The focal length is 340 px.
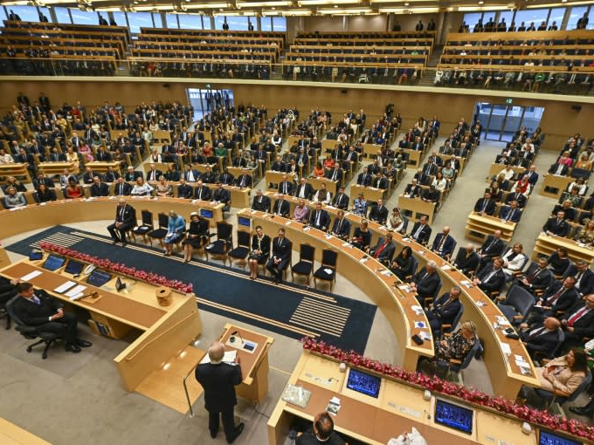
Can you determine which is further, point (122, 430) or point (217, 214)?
point (217, 214)

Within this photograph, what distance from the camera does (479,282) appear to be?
5.84 m

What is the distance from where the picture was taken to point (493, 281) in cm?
599

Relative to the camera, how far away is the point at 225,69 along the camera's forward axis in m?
17.1

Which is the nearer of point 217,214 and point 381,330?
point 381,330

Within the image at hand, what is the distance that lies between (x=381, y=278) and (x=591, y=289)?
365 cm

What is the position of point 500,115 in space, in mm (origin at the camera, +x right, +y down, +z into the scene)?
(9436, -4967, 15512)

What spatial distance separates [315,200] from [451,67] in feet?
34.8

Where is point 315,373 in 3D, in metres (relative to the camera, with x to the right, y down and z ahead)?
(0.22, 1.75, 3.91)

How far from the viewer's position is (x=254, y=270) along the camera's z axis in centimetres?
723

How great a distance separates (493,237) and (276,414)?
5.78 m

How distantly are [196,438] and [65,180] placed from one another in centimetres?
978

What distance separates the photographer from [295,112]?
17.0m

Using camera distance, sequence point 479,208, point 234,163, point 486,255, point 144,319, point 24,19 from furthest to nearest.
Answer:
point 24,19 > point 234,163 > point 479,208 > point 486,255 > point 144,319

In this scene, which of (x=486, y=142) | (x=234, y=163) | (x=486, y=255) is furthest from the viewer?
(x=486, y=142)

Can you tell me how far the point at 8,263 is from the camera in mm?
6856

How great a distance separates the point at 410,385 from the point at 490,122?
15626 millimetres

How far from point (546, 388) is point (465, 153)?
9.71 meters

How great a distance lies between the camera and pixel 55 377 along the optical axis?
15.8 ft

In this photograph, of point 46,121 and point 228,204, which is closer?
point 228,204

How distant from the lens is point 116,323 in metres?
5.35

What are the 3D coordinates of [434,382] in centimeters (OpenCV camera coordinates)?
(148, 172, 361)

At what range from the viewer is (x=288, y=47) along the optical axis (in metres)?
23.7
